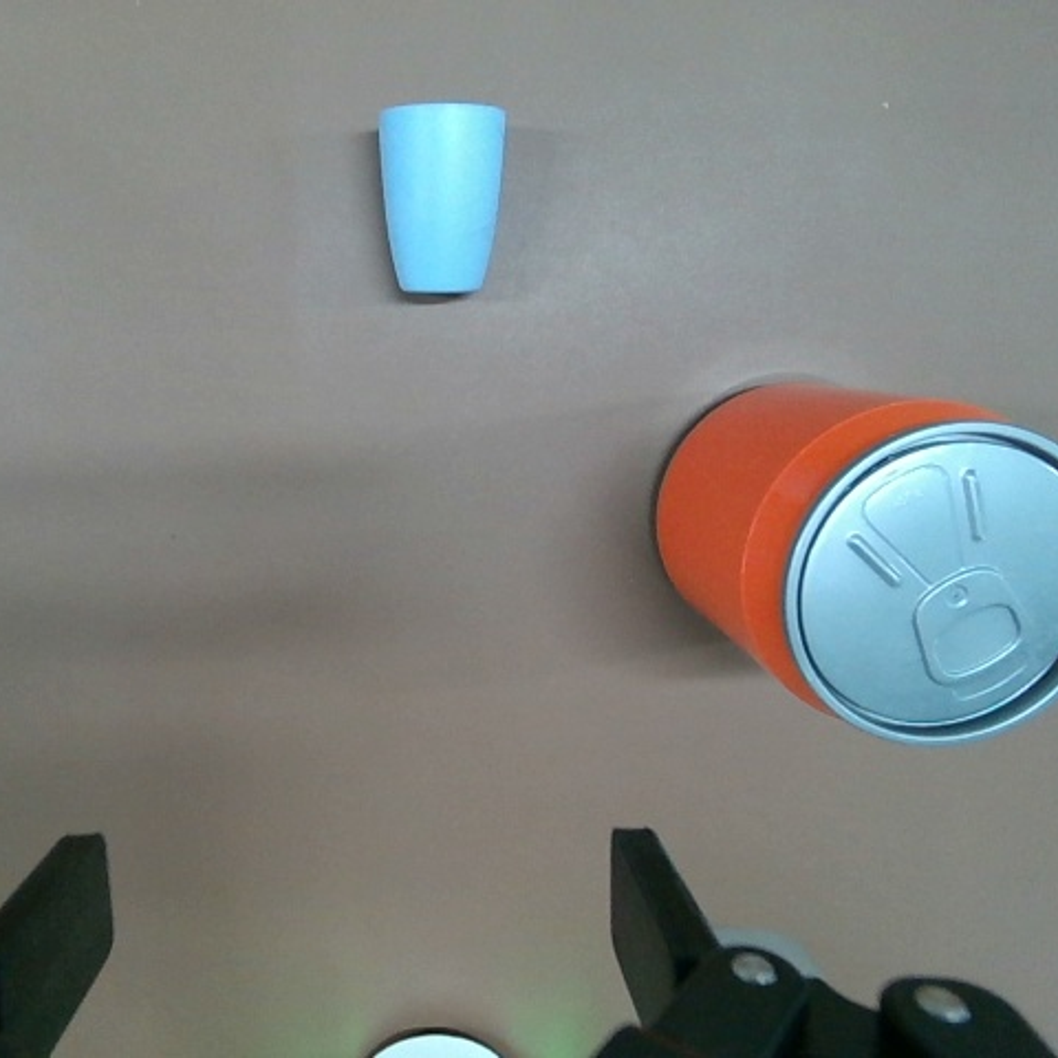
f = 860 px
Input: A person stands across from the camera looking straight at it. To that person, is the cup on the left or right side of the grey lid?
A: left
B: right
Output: B: right
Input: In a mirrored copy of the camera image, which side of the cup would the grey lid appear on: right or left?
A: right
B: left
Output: B: left
